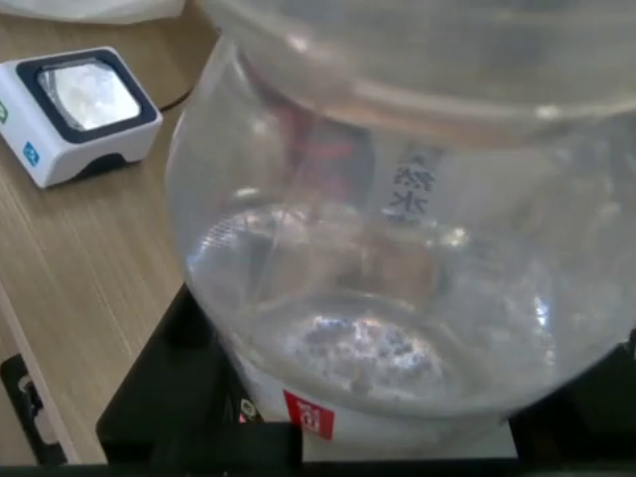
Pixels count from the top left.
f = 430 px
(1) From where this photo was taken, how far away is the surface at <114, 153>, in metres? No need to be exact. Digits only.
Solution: 0.41
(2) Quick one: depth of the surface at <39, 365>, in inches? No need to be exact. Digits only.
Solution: 13
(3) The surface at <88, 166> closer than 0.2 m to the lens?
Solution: no
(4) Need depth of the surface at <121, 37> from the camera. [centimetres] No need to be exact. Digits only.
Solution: 53
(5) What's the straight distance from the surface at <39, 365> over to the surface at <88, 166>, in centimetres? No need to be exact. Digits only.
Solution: 18
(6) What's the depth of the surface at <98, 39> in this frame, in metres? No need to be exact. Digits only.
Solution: 0.51
